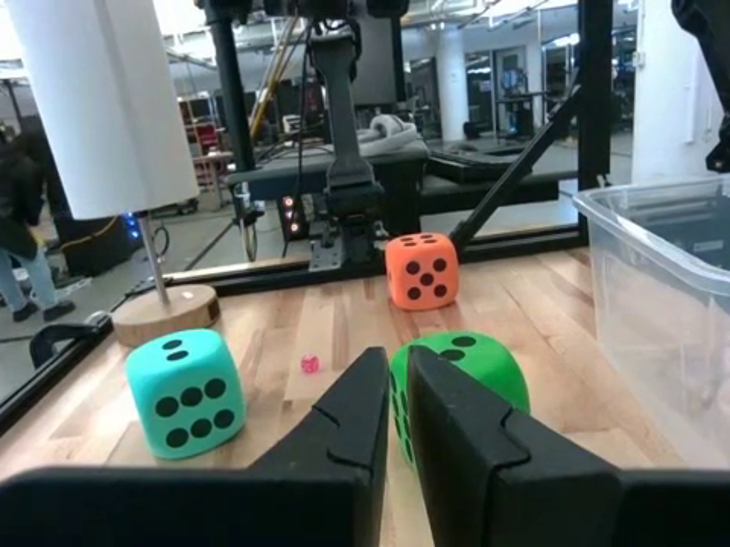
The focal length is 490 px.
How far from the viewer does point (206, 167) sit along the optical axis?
503.5cm

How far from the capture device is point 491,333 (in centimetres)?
53.3

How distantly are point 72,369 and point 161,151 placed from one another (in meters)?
0.283

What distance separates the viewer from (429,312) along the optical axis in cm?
60.8

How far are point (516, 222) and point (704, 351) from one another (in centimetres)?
69.0

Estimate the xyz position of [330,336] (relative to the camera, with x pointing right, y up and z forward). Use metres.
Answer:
(-0.040, -0.074, 0.577)

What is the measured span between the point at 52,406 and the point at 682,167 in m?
4.224

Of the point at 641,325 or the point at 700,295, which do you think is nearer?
the point at 700,295

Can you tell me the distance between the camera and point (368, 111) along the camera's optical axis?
3.875ft

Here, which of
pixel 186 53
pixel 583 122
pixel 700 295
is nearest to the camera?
pixel 700 295

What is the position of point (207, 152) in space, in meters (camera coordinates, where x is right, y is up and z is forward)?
(-1.578, 1.209, 4.897)

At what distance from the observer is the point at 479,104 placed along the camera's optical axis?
14.934ft

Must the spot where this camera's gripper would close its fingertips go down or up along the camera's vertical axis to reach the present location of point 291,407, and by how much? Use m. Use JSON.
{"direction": "down", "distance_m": 0.102}

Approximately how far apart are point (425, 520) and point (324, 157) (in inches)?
37.89

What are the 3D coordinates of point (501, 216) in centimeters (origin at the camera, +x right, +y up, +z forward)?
(27.9, 11.7, 101.9)

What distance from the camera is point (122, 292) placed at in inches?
148.76

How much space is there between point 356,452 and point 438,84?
4847 millimetres

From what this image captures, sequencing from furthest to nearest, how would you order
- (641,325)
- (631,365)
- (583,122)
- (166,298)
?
(583,122), (166,298), (631,365), (641,325)

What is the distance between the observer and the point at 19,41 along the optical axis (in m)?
0.502

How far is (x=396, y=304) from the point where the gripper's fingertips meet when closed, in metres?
0.533

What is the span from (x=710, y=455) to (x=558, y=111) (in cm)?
53.9

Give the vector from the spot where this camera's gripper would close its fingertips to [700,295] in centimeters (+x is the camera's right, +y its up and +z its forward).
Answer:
(17.4, 0.8, 16.0)

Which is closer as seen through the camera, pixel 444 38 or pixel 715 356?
pixel 715 356

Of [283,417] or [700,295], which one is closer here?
[700,295]

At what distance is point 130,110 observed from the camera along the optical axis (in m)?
0.539

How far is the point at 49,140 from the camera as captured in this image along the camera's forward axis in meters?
0.542

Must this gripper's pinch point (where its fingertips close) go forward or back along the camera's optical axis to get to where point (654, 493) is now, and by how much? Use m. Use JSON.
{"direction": "back", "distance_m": 0.074}
